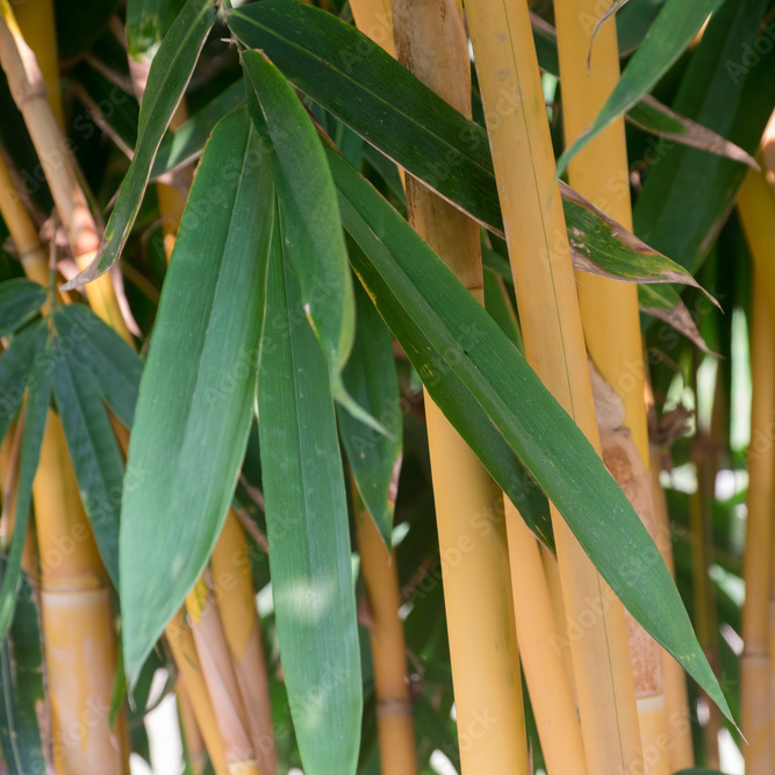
Find the distance between the drooping leaf near column 519, row 414 and the spot at pixel column 224, row 293.
Straight-line distance, the drooping leaf near column 519, row 414 to the spot at pixel column 224, row 293: 12.8 cm.

How far into the scene is the drooping leaf near column 519, row 414, counting from the camera?
The drooping leaf near column 519, row 414 has a depth from the camera of 46.6 cm.

Give me the depth of the spot at pixel column 638, row 568.
The photo places the spot at pixel column 638, row 568 at a depth of 46.6 cm.

Estimate the distance that separates the spot at pixel column 638, row 568 and the spot at pixel column 152, row 404.
The vector from the spot at pixel column 638, row 568 to the spot at pixel column 152, row 404 has a length of 20.1 cm.

Work out how far the spot at pixel column 152, row 404 is from the camera's viewpoint.
In camera coordinates, the spot at pixel column 152, row 404 has a depth of 44.3 cm.

Checking: how far is the spot at pixel column 392, row 255 from my camera right now?
The camera's distance to the spot at pixel column 392, row 255 comes out to 47.9 cm.

